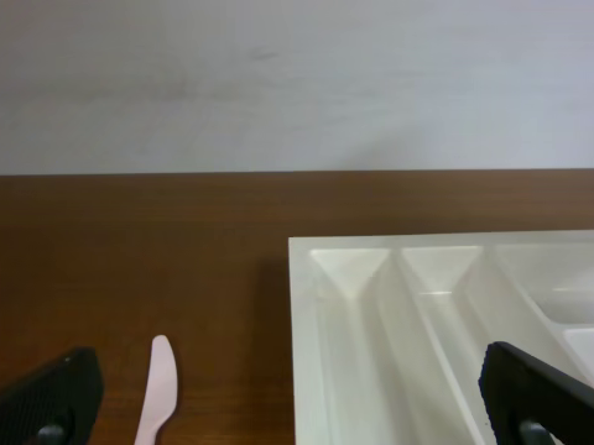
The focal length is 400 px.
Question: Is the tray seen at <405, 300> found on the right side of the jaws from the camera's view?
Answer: yes

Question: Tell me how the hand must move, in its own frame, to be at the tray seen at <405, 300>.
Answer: 3.4in to the right / 4.8in down / 7.3in forward

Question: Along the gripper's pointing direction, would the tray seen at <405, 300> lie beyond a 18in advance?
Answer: no

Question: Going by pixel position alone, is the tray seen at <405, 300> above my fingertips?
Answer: yes

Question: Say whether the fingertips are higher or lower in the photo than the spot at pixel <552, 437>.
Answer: higher

